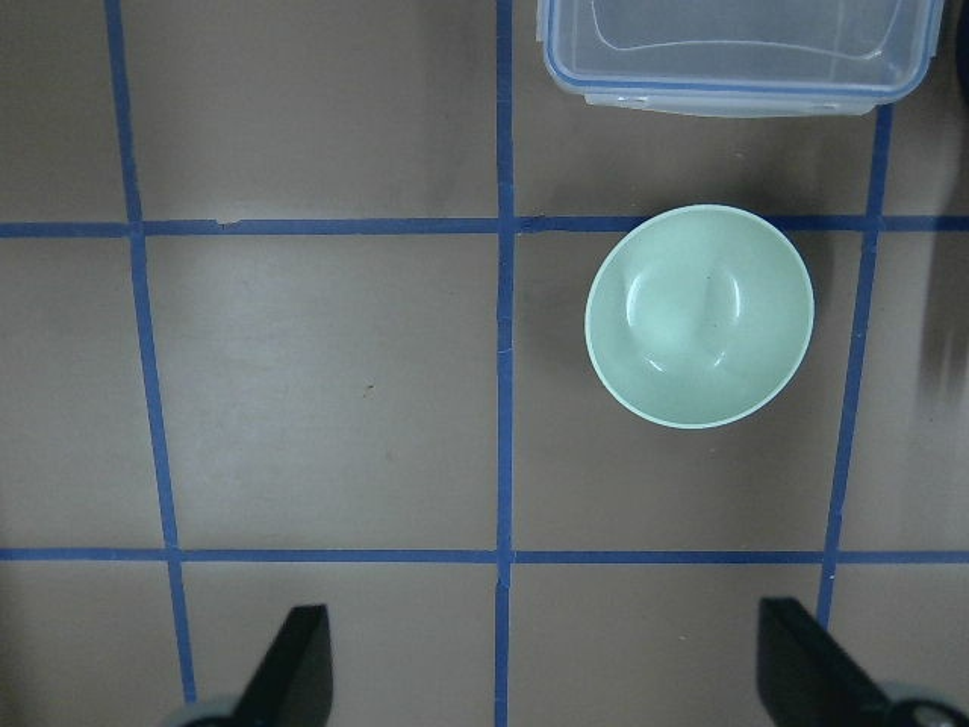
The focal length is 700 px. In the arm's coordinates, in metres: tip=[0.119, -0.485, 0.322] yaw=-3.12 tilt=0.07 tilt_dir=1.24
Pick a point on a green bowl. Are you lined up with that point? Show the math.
Green bowl: pixel (701, 302)
Where the gripper would land: (516, 365)
Error right in the picture ≈ 0.124 m
Error up in the picture ≈ 0.040 m
Picture right, in the arm's axes = (cos(yaw), sin(yaw)) = (cos(-3.12), sin(-3.12)) = (-1.000, -0.022)
Picture up, in the arm's axes = (-sin(yaw), cos(yaw)) = (0.022, -1.000)
Move = error right × picture right + error up × picture up = 0.124 × (-1.000, -0.022) + 0.040 × (0.022, -1.000) = (-0.123, -0.043) m
Goal = tip + move = (0.119, -0.485) + (-0.123, -0.043) = (-0.004, -0.528) m
Distance to move = √((-0.123)² + (-0.043)²) = 0.130 m
Lined up (within 0.02 m)? 0.130 ≥ 0.02, so no
